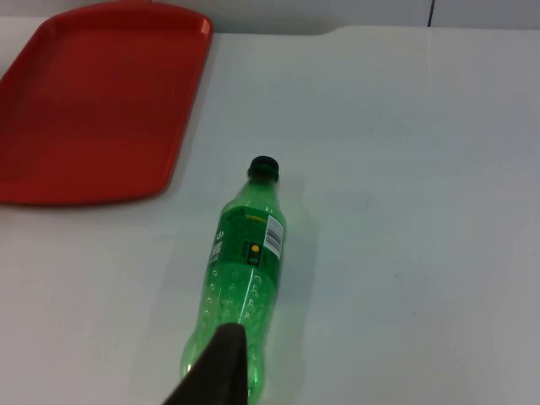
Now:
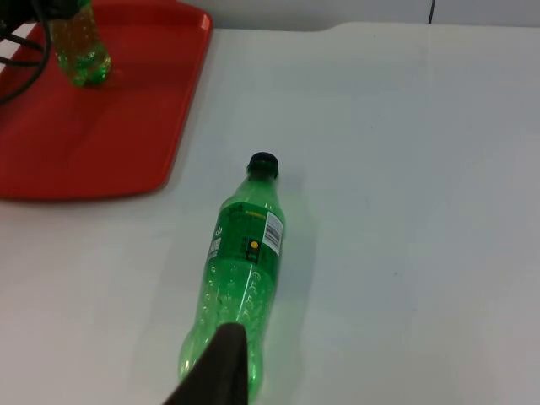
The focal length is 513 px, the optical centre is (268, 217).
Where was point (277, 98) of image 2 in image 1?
[277, 101]
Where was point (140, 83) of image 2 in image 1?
[141, 87]
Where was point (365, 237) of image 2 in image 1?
[366, 240]
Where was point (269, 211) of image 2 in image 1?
[270, 214]
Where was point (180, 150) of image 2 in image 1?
[181, 154]
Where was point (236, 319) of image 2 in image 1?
[237, 321]
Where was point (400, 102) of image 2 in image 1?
[400, 105]
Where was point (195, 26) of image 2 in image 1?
[195, 31]
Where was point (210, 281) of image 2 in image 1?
[211, 285]
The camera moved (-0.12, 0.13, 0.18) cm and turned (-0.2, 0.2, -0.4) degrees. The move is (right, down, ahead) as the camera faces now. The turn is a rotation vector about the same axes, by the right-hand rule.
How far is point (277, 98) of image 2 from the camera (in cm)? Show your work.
Same point in image 1: (277, 101)
Lens distortion: small
With the camera's turn undone = (277, 101) rotated by (0.2, -0.2, 0.4) degrees = (276, 99)
Disparity in x = 276 - 277 = -1 px, too small to triangulate
Depth: about 62.8 cm
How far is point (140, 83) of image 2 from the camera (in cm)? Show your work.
Same point in image 1: (141, 87)
Lens distortion: small
With the camera's turn undone = (141, 87) rotated by (0.2, -0.2, 0.4) degrees = (140, 84)
Disparity in y = 84 - 83 = 1 px, too small to triangulate
Depth: about 65.6 cm
